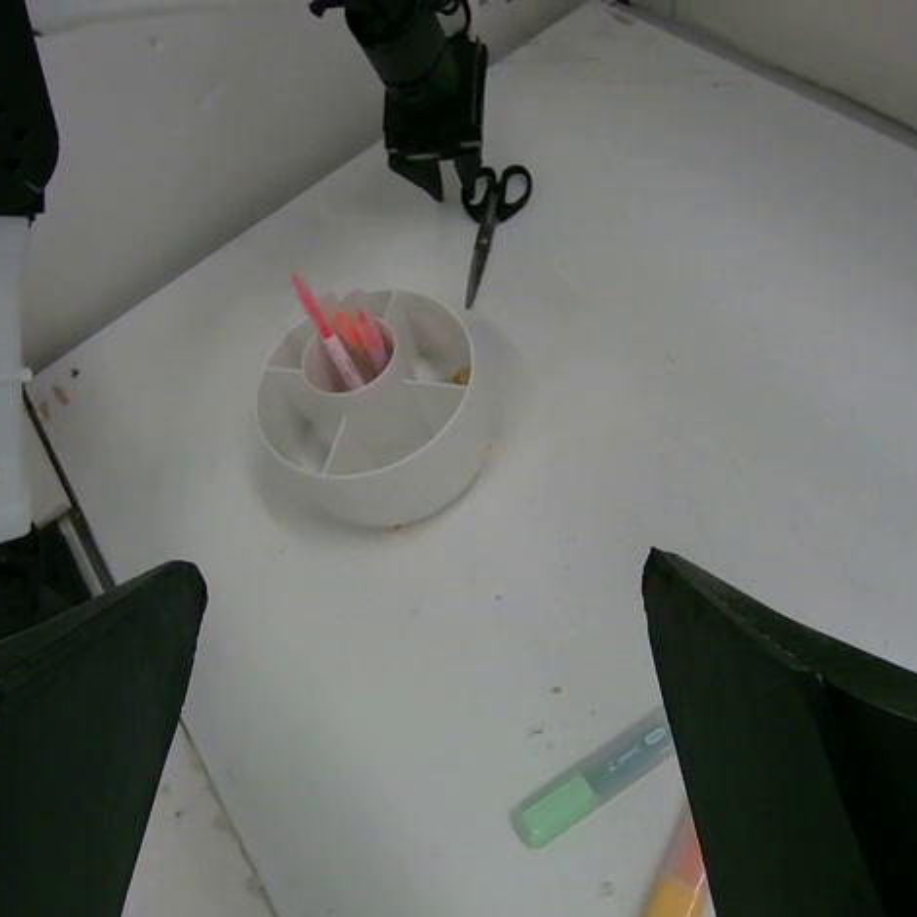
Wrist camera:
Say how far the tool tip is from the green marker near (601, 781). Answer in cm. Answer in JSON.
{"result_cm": 32.6}

